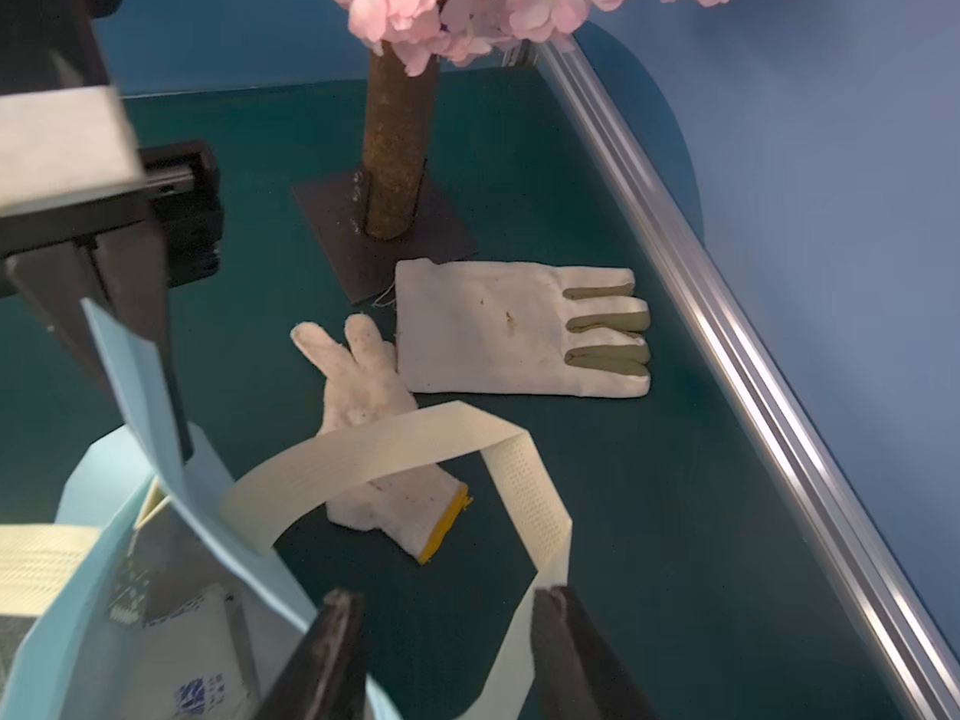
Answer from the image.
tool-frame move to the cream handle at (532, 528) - 2.9 cm right, then 3.8 cm down, then 6.0 cm forward
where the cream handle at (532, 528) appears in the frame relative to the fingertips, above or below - above
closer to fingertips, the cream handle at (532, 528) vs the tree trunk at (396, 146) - the cream handle
